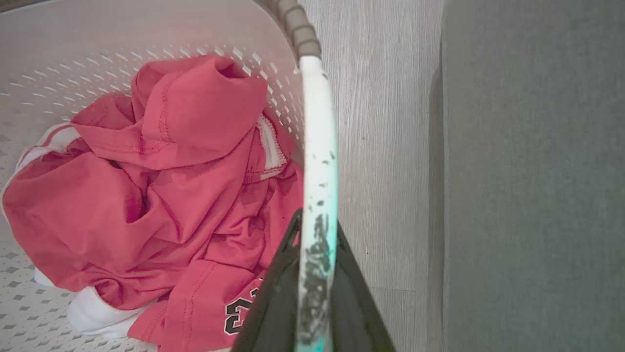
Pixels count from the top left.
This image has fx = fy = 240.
Operator: Find the distance between the spot at pixel (x=416, y=60) and the camera.
A: 4.6 cm B: 46.8 cm C: 10.0 cm D: 21.6 cm
Robot: B
Operator: What distance is the spot at pixel (x=243, y=150) from the camera at?
A: 11.2 cm B: 18.2 cm C: 6.8 cm D: 4.2 cm
Robot: B
Operator: Could you tell me how far apart the spot at pixel (x=243, y=150) and the spot at pixel (x=432, y=31) really are?
A: 49.1 cm B: 100.7 cm
Robot: A
Operator: Distance from camera: which is greater, the spot at pixel (x=432, y=31) or the spot at pixel (x=260, y=241)?
A: the spot at pixel (x=260, y=241) B: the spot at pixel (x=432, y=31)
Robot: B
Operator: Estimate the distance from the camera to the spot at pixel (x=229, y=128).
A: 16.5 cm B: 8.9 cm
Robot: A
